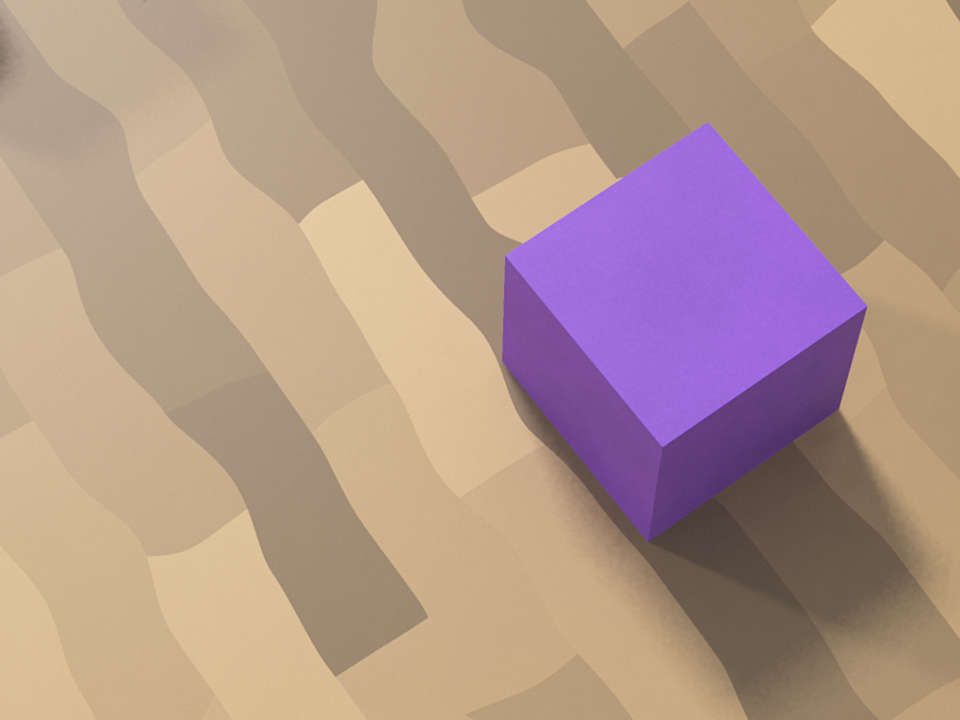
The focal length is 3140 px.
Operator: What's the depth to the block located at [678, 329], in cm?
Robot: roughly 58.0 centimetres
Operator: What's the depth to the surface at [666, 388], in cm?
Robot: roughly 57.5 centimetres
Operator: If you stretched a string from the block located at [678, 329] straight to the surface at [657, 509], how long would it be, in cm?
Robot: roughly 4.0 centimetres
